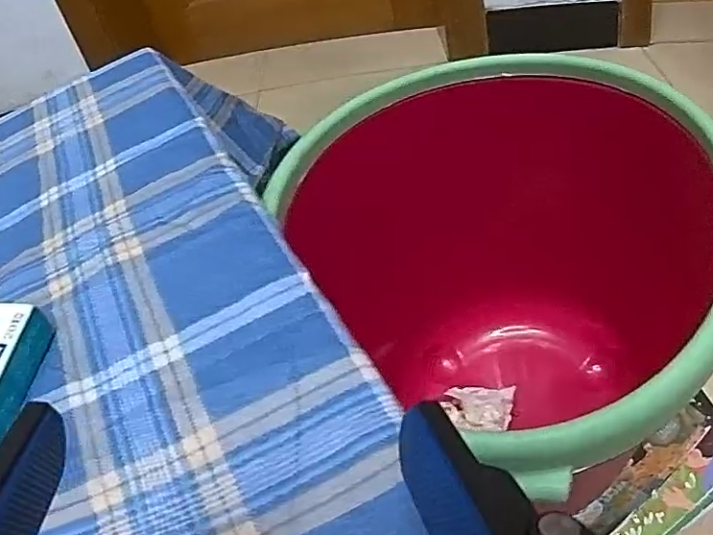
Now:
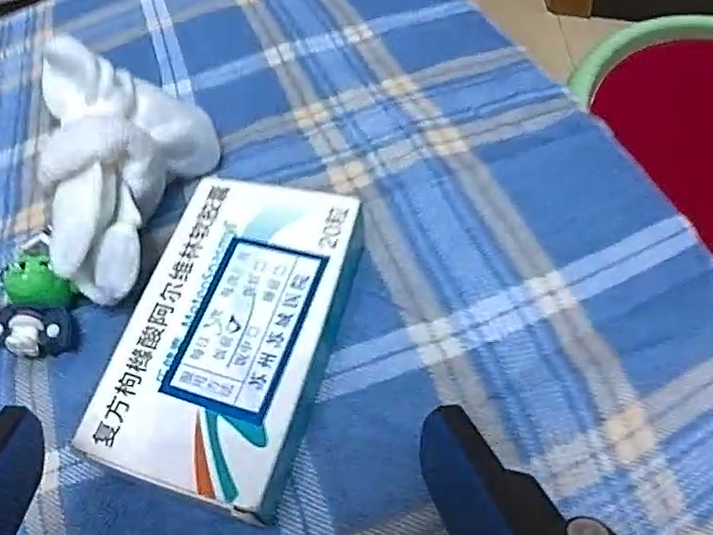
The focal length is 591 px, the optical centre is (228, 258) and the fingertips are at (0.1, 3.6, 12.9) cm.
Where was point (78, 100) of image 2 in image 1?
out of view
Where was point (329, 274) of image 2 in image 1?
[4, 355]
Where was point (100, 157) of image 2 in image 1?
out of view
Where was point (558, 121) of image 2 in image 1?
[218, 215]
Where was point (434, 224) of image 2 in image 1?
[101, 312]
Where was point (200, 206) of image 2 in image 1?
out of view
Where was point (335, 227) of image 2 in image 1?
[14, 325]
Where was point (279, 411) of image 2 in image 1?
out of view
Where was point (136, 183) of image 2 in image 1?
out of view
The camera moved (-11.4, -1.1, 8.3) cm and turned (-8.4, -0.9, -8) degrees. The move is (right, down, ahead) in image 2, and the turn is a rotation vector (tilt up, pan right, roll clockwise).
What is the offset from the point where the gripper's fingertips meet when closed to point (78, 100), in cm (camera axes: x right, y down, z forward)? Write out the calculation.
Match in image 1: out of view, so can't triangulate
Depth ≈ 18.1 cm
Right of the camera ≈ -4.8 cm
Down from the camera ≈ -5.1 cm
From the fingertips = (right, down, depth) - fingertips = (-4.8, -5.1, 18.1) - (0.1, 3.6, 12.9) = (-4.9, -8.7, 5.2) cm
Is that point where the fingertips would close? no
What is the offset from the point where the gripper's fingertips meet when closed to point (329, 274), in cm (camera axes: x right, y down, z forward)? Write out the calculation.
Match in image 1: (4, 355)
Lens distortion: significant, but it mostly cancels in the depth
With the camera's turn undone = (4, 355) rotated by (8.4, 0.9, 8) degrees = (11, 237)
Shift in x = 11 - 329 = -318 px
Pixels from centre = 11 - 228 = -217 px
Depth = (focal length · move right - pixels from centre · move ahead) / shift = (591 · (-11.4) - (-217) · 8.3) / (-318) = (-6737.4 - (-1801.1)) / (-318) = -4936.3 / (-318) = 15.5 cm
Right of the camera = (x - centre x) · depth / focal length = (329 - 228) · 15.5 / 591 = 2.6 cm
Down from the camera = (y - centre y) · depth / focal length = (274 - 258) · 15.5 / 591 = 0.4 cm
From the fingertips = (right, down, depth) - fingertips = (2.6, 0.4, 15.5) - (0.1, 3.6, 12.9) = (2.5, -3.2, 2.6) cm
Is that point where the fingertips would close? no
